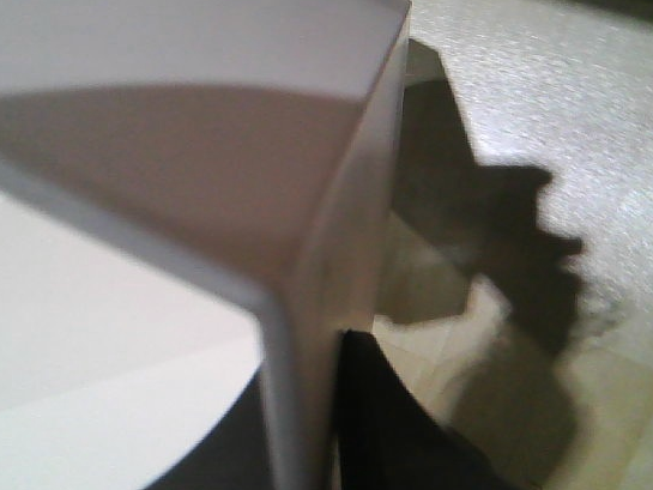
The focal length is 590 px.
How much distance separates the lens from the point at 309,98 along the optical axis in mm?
132

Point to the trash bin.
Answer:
[175,198]

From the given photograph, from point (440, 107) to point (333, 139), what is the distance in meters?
0.58

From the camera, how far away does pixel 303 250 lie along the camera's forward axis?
0.264 feet

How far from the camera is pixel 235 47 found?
0.496 feet

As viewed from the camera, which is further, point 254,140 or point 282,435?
point 254,140

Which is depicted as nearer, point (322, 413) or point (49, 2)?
point (322, 413)

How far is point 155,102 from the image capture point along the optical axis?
0.11 metres

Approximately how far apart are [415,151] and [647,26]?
0.26 metres

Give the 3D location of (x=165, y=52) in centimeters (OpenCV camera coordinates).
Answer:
(-3.6, -4.4, 13.4)

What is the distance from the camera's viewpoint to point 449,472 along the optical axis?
7.2 cm

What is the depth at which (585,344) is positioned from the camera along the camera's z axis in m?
0.68

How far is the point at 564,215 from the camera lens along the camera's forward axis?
65.8cm

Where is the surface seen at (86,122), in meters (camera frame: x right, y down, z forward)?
(-0.039, -0.020, 0.097)

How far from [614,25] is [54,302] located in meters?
0.59

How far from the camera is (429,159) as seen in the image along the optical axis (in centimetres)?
68.7

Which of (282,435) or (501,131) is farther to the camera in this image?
(501,131)
